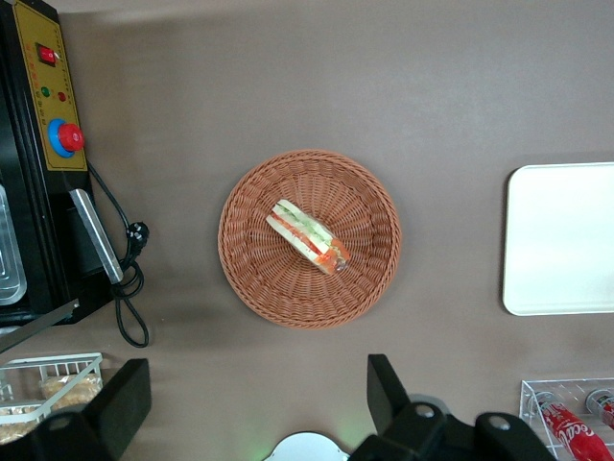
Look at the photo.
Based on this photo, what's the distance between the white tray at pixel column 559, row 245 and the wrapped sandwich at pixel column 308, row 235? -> about 0.452 m
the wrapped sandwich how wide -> about 0.053 m
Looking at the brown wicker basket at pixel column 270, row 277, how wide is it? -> about 0.294 m
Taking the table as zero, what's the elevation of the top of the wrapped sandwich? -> about 0.124 m
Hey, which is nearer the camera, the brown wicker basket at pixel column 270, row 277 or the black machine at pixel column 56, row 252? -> the black machine
